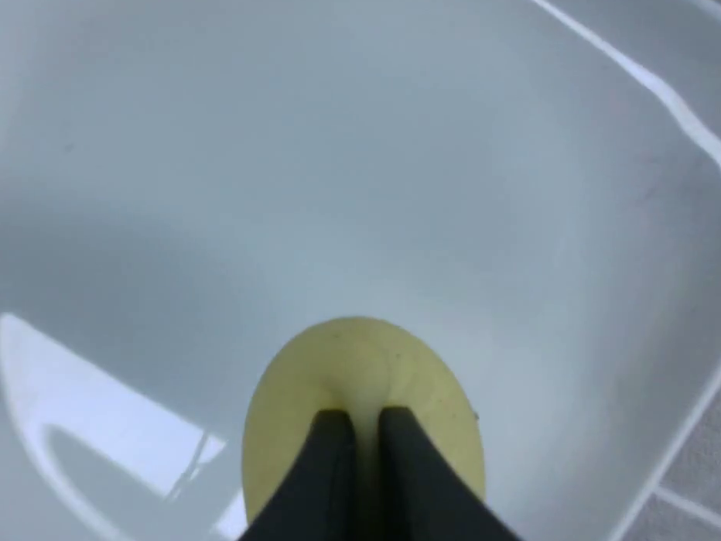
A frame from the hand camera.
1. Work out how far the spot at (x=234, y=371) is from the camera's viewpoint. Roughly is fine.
Looks like 23 centimeters.
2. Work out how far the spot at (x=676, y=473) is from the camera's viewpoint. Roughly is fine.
Looks like 21 centimeters.
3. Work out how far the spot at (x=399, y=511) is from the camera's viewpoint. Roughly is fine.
Looks like 9 centimeters.
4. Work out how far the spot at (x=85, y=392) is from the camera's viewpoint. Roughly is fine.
Looks like 24 centimeters.
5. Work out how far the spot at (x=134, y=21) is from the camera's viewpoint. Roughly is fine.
Looks like 23 centimeters.
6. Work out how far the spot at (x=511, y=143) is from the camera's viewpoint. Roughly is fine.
Looks like 21 centimeters.
